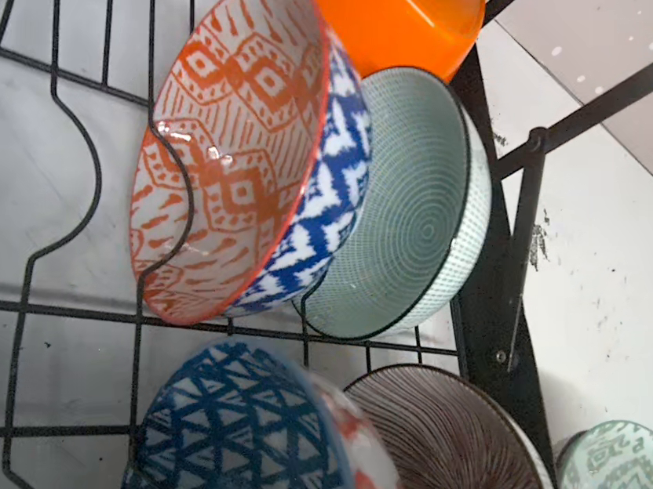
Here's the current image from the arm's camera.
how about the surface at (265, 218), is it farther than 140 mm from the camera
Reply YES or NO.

YES

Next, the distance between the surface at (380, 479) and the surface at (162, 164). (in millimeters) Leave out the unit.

163

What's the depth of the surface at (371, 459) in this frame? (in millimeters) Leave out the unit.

126

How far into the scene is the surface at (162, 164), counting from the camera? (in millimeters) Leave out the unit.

238

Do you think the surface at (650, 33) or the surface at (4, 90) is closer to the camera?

surface at (4, 90)

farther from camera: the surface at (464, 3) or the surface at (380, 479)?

surface at (464, 3)

